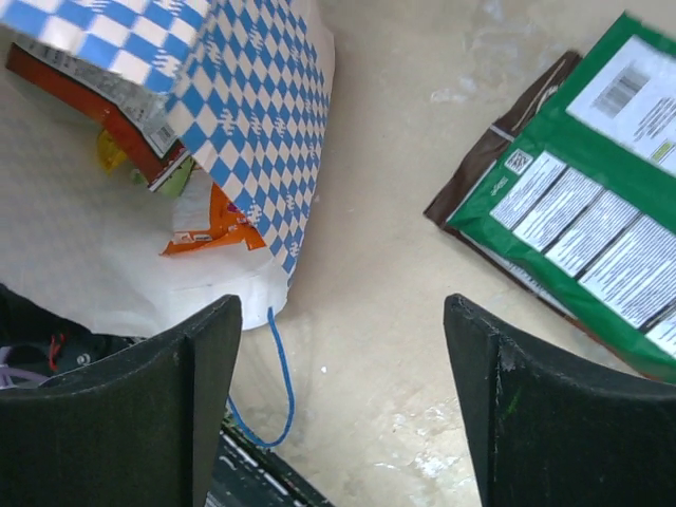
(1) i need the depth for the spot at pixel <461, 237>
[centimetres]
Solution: Roughly 35.2 cm.
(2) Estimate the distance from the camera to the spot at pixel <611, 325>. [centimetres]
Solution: Roughly 27.3 cm.
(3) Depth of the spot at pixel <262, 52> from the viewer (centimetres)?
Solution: I'd say 24.8 cm.
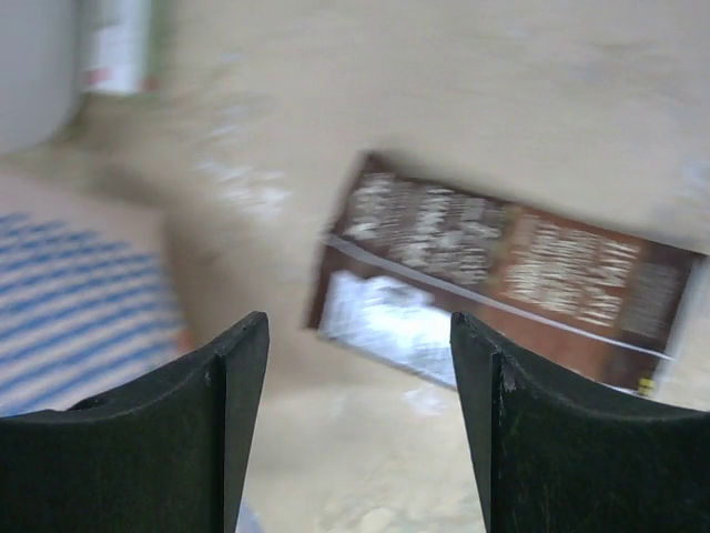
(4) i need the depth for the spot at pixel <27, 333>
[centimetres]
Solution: Roughly 27.8 cm.
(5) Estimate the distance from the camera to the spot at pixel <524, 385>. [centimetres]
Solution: Roughly 8.4 cm.
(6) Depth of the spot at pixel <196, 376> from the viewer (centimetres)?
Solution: I'd say 8.9 cm.
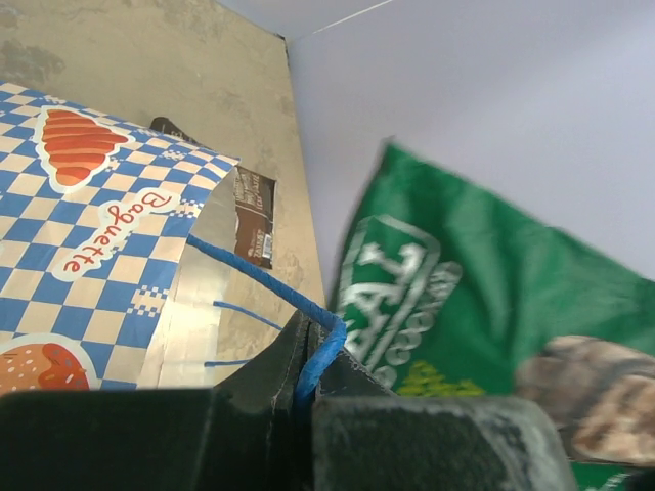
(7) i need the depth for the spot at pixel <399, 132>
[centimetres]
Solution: Roughly 84.2 cm.
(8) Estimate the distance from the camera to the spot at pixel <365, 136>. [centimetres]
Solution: Roughly 87.6 cm.
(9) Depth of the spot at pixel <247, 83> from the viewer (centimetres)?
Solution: I'd say 74.9 cm.
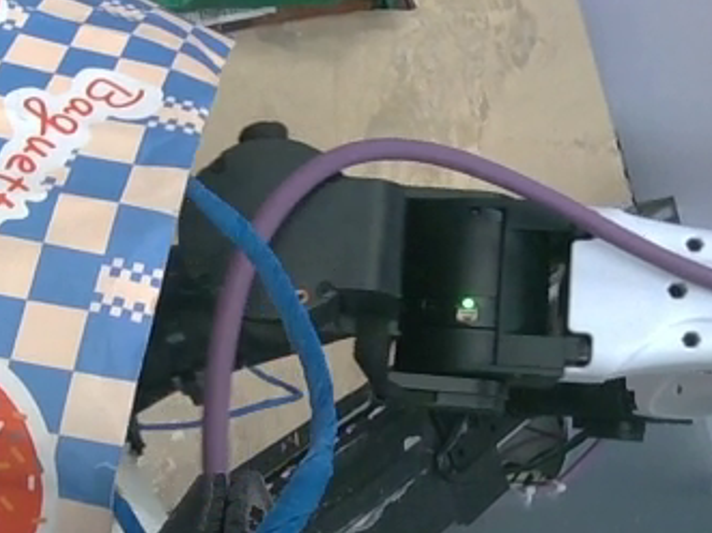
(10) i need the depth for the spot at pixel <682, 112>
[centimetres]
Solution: Roughly 83.2 cm.
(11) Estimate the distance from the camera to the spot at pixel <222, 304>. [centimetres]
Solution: Roughly 22.9 cm.
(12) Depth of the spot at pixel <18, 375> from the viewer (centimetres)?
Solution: I'd say 15.5 cm.
